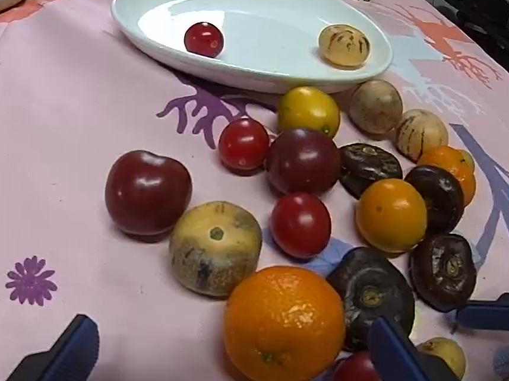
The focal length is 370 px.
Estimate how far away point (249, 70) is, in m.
0.211
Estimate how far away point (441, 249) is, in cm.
17.1
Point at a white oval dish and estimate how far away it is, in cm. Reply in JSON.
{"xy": [138, 12], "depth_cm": 29.0}
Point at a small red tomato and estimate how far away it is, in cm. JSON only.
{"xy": [202, 38], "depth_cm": 24.4}
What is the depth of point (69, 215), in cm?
17.2
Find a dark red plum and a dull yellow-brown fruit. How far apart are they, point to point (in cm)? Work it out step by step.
Dark red plum: at (146, 191), depth ≈ 15.3 cm
Dull yellow-brown fruit: at (215, 247), depth ≈ 14.4 cm
Offset across the image ≈ 3.8 cm
Depth offset = 15.3 − 14.4 = 0.9 cm
Straight-line distance = √(offset across the image² + depth offset²) = √(3.8² + 0.9²) = 3.9 cm
